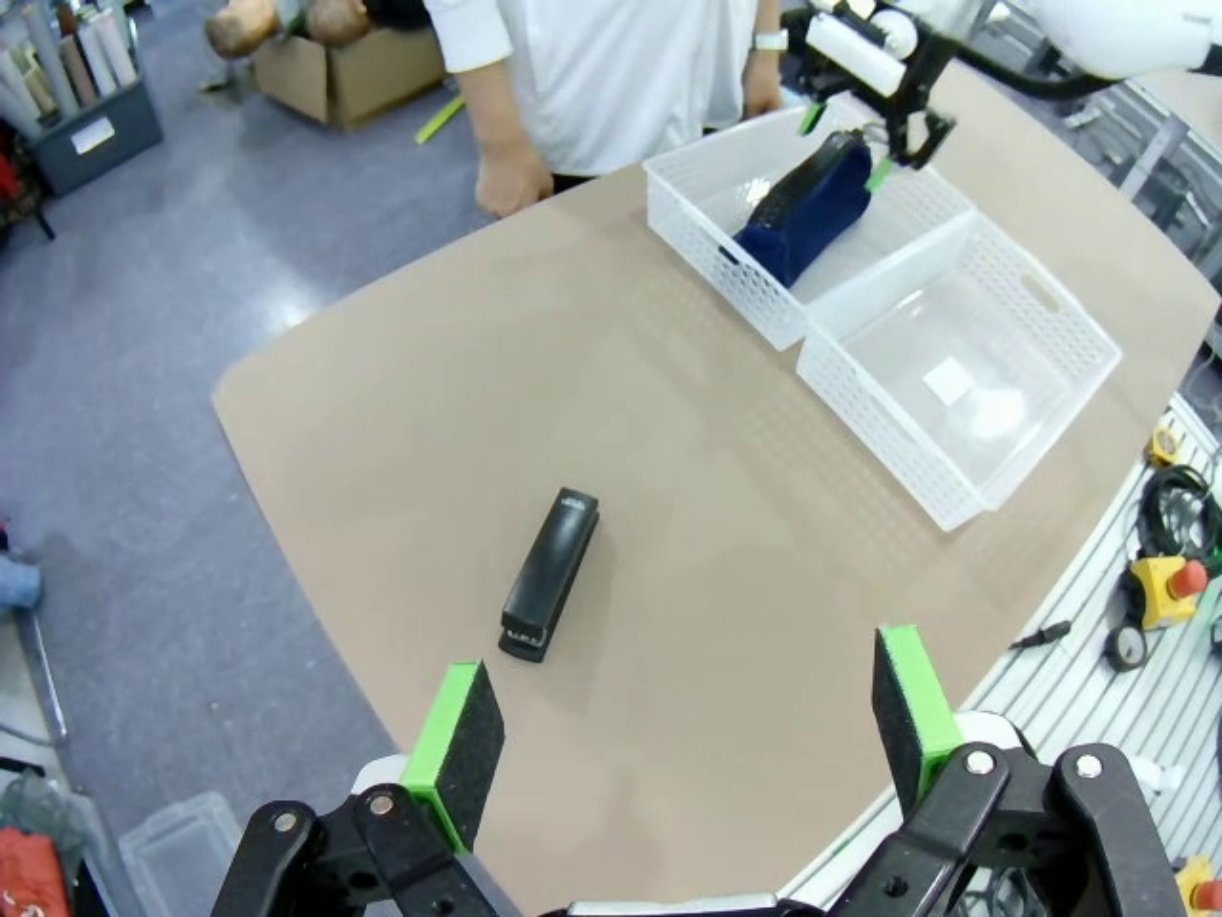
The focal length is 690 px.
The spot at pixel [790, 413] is 0.0cm above the table.
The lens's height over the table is 47.7cm.
